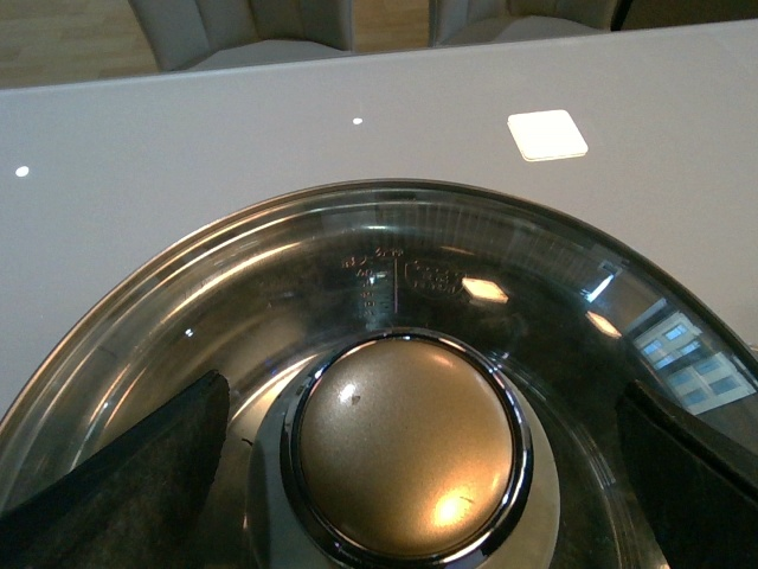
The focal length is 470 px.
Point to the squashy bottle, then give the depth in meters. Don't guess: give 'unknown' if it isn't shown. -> unknown
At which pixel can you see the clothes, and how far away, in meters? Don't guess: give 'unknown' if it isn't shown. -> unknown
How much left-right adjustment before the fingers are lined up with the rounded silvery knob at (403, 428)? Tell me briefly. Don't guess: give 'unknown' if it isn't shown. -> Approximately 0.004 m to the left.
